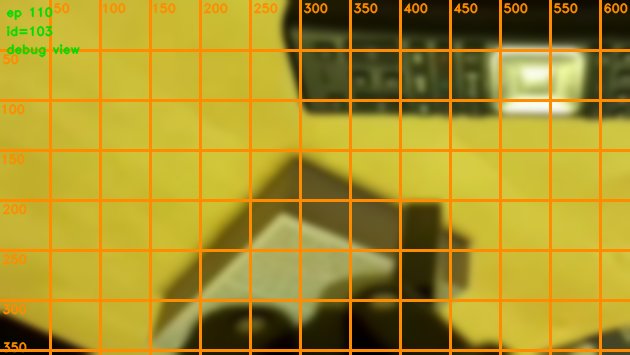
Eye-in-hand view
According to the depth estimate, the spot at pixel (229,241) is 41.8 cm from the camera.
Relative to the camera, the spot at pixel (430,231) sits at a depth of 14.4 cm.
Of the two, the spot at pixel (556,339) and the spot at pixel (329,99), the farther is the spot at pixel (556,339).
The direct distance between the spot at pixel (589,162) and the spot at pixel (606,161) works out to 0.8 cm.
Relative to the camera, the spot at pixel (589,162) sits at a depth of 34.3 cm.
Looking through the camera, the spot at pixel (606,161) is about 34.1 cm away.
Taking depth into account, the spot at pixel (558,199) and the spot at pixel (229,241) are 16.5 cm apart.
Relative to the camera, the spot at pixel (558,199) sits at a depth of 36.6 cm.
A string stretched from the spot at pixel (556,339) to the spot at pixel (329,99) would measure 23.8 cm.
